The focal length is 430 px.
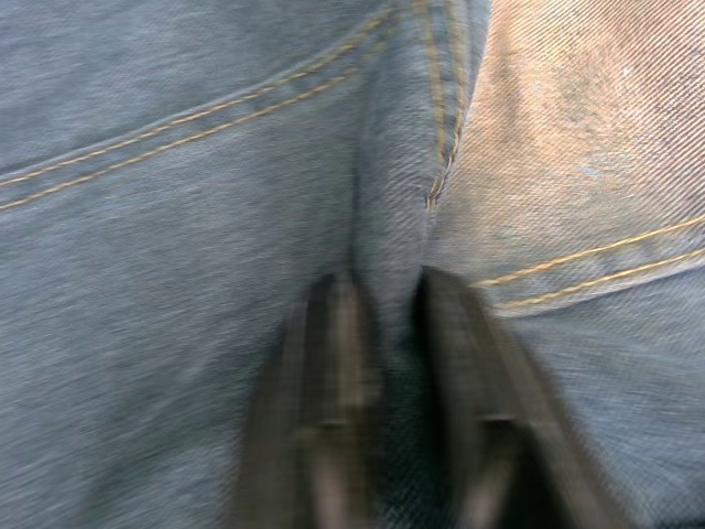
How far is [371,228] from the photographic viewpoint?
0.293 feet

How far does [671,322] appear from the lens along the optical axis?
0.090 m

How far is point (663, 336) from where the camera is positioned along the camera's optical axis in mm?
89

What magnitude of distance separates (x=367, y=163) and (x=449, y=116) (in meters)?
0.022

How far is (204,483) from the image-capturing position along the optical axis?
7.6 cm

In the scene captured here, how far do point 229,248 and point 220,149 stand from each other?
26 mm

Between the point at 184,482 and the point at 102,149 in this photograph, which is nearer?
the point at 184,482

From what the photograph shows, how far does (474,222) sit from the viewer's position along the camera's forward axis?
0.323 ft

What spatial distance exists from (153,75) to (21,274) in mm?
59

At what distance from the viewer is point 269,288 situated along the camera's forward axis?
0.315 feet

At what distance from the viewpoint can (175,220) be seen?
0.328 ft

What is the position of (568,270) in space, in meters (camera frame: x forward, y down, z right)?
(0.097, 0.002, 0.049)

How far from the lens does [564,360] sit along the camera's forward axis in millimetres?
90

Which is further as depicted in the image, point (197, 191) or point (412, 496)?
point (197, 191)

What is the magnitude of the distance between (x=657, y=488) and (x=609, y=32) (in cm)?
10.8

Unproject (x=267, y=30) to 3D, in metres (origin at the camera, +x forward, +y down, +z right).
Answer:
(0.117, -0.064, -0.023)

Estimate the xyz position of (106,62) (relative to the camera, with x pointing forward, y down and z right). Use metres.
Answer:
(0.116, -0.054, -0.067)

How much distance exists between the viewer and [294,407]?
61 millimetres

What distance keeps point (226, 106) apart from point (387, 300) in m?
0.067

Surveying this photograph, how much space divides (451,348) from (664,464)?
0.160 ft
